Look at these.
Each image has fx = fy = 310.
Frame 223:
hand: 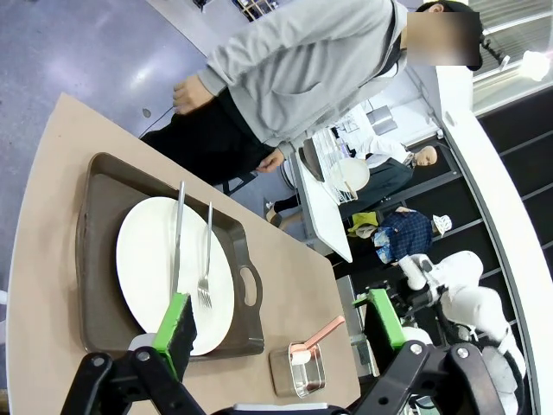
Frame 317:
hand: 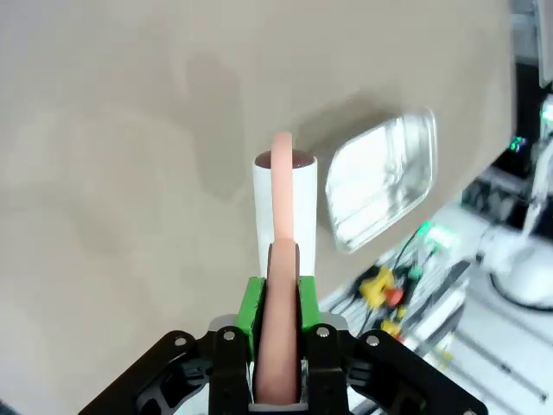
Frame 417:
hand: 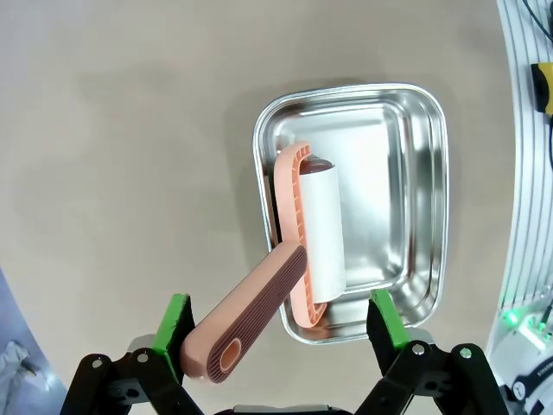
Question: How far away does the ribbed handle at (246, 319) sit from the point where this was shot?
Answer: 13.1 centimeters

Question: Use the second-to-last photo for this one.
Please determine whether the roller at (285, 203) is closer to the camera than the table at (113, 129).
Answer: Yep

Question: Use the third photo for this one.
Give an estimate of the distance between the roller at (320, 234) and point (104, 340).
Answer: 27.9 centimeters

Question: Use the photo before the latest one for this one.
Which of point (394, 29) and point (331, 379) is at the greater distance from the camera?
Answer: Point (394, 29)

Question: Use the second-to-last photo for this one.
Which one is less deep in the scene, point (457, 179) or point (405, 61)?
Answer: Point (405, 61)

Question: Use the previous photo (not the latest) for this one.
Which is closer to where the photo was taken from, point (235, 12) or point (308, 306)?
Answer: Point (308, 306)

